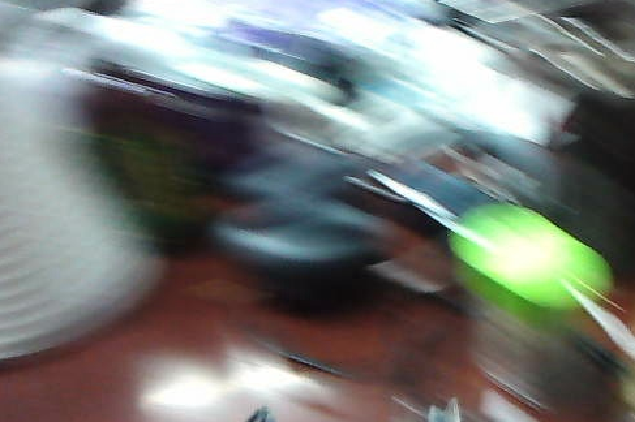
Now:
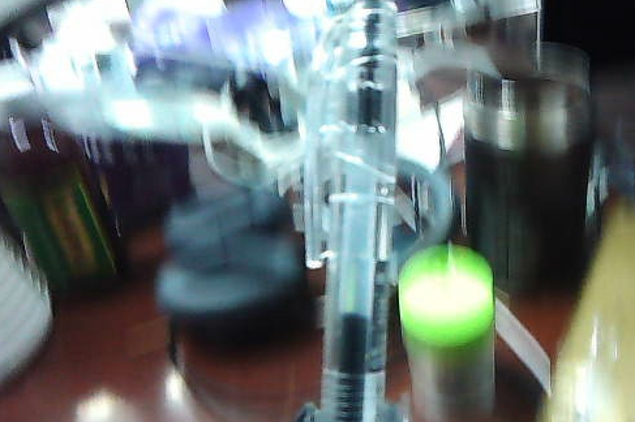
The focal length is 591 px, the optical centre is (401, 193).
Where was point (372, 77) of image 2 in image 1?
moved
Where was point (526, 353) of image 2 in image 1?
[625, 342]
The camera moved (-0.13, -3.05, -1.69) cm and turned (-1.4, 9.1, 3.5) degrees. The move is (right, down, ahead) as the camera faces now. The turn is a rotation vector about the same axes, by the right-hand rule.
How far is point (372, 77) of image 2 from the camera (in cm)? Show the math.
In image 1: it moved, so can't triangulate
Estimated depth ~ 9.6 cm
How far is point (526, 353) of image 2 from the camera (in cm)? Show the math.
In image 1: (625, 342)
Lens distortion: small
With the camera's turn undone = (625, 342) rotated by (1.4, -9.1, -3.5) degrees = (530, 310)
Parallax in y = 310 - 353 = -43 px
Pixels from centre = 310 - 193 = 117 px
Depth = (focal length * move down - pixels from centre * move ahead) / parallax = (591 * (-3.05) - 117 * (-1.69)) / (-43) = (-1802.55 - (-197.73)) / (-43) = -1604.82 / (-43) = 37.3 cm
